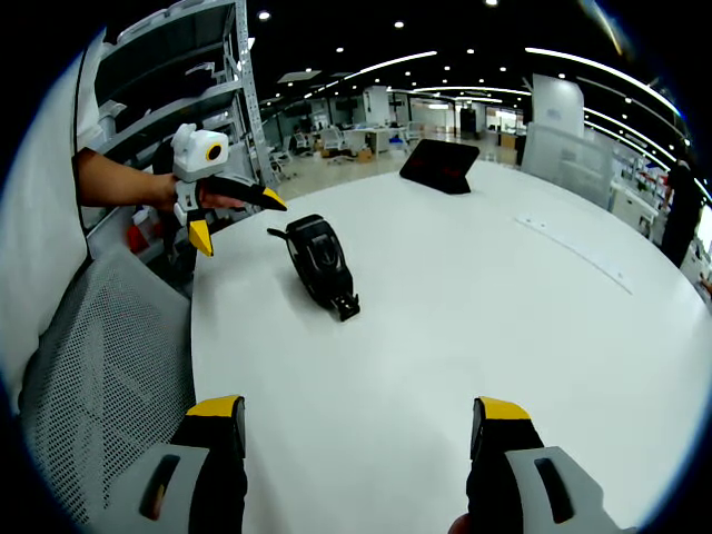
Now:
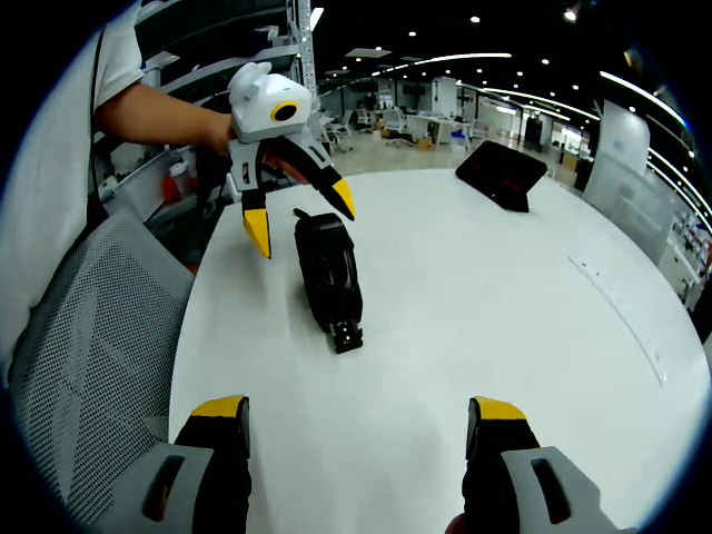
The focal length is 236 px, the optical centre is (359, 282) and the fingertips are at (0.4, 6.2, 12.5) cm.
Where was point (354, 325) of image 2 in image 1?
[349, 296]
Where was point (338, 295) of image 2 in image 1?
[333, 272]
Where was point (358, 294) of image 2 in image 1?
[348, 272]
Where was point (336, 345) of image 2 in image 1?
[340, 313]
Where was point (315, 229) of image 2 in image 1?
[303, 228]
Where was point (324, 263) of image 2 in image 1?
[319, 248]
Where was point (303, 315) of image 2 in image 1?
[302, 302]
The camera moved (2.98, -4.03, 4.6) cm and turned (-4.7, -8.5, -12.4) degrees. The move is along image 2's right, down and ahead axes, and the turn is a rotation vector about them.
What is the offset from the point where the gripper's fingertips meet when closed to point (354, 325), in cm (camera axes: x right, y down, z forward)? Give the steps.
In image 1: (349, 296)
Lens distortion: small
Without the rotation = (349, 296) rotated by (4.7, 8.5, 12.4) degrees = (383, 278)
Parallax in y = 278 − 325 = -47 px
Pixels from centre = 278 − 282 = -4 px
Depth = (focal length × move down − pixels from centre × move ahead) ÷ parallax = (236 × (-4.03) − (-4) × 4.6) ÷ (-47) = (-951.08 − (-18.4)) ÷ (-47) = -932.68 ÷ (-47) = 19.8 cm
Right of the camera = (x − centre x) × depth ÷ focal length = (354 − 359) × 19.8 ÷ 236 = -0.4 cm
Down from the camera = (y − centre y) × depth ÷ focal length = (325 − 282) × 19.8 ÷ 236 = 3.6 cm
From the fingertips = (right, down, depth) − fingertips = (-0.4, 3.6, 19.8) − (0.4, 6.2, 12.5) = (-0.8, -2.6, 7.3) cm
Between the fingers? no
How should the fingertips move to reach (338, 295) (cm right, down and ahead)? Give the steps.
In image 1: (333, 272)
Lens distortion: small
Without the rotation = (333, 272) rotated by (4.7, 8.5, 12.4) degrees = (373, 251)
Parallax in y = 251 − 295 = -44 px
Pixels from centre = 251 − 282 = -31 px
Depth = (focal length × move down − pixels from centre × move ahead) ÷ parallax = (236 × (-4.03) − (-31) × 4.6) ÷ (-44) = (-951.08 − (-142.6)) ÷ (-44) = -808.48 ÷ (-44) = 18.4 cm
Right of the camera = (x − centre x) × depth ÷ focal length = (338 − 359) × 18.4 ÷ 236 = -1.6 cm
Down from the camera = (y − centre y) × depth ÷ focal length = (295 − 282) × 18.4 ÷ 236 = 1.0 cm
From the fingertips = (right, down, depth) − fingertips = (-1.6, 1.0, 18.4) − (0.4, 6.2, 12.5) = (-2.0, -5.2, 5.9) cm
Between the fingers? no
